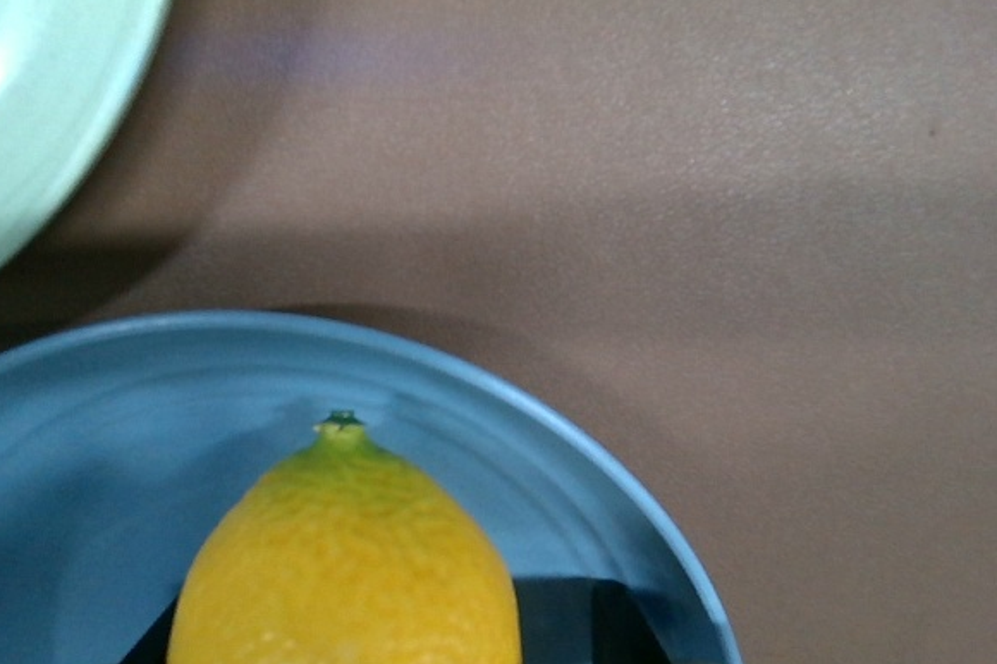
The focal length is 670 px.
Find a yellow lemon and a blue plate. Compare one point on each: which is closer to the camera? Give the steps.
Yellow lemon: at (346, 592), depth ~ 10.0 cm
Blue plate: at (50, 453), depth ~ 13.8 cm
Comparison: 10.0 < 13.8
Answer: yellow lemon
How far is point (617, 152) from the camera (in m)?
0.13
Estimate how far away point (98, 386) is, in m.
0.13
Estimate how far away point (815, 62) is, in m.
0.12
